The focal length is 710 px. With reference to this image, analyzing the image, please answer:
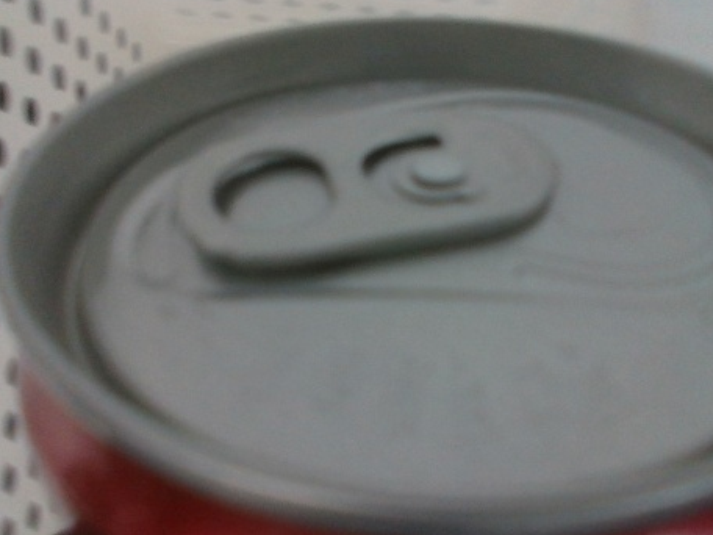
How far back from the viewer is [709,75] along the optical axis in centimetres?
31.4

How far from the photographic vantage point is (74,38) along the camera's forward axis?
249mm

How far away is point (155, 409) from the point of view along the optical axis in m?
0.211

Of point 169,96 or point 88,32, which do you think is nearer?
point 88,32

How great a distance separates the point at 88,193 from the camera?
0.263m

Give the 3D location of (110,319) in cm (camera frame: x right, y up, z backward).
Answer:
(-8.1, -1.7, -23.7)

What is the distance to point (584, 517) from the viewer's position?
0.362 feet

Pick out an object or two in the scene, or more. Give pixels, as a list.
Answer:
- red soda can (419, 304)

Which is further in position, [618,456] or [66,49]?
[66,49]

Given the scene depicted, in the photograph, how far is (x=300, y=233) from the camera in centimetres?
27.5

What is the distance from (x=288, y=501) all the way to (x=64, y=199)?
140mm

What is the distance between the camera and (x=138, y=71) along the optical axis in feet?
0.930

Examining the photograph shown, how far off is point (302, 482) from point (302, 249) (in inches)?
4.31

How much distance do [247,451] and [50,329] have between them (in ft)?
0.258

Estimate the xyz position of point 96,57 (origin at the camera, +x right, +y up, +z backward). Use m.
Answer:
(-0.094, 0.076, -0.262)

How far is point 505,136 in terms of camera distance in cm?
30.0

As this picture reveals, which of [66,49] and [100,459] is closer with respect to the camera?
[100,459]

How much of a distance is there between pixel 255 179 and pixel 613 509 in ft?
0.750
